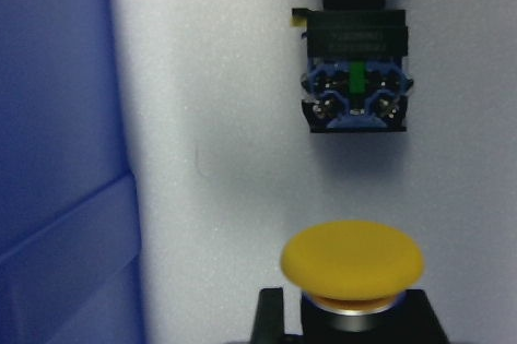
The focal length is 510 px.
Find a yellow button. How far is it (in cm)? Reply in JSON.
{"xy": [349, 259], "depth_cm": 14.6}
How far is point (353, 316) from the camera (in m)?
0.135
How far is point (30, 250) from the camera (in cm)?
13.2
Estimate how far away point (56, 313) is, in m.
0.143
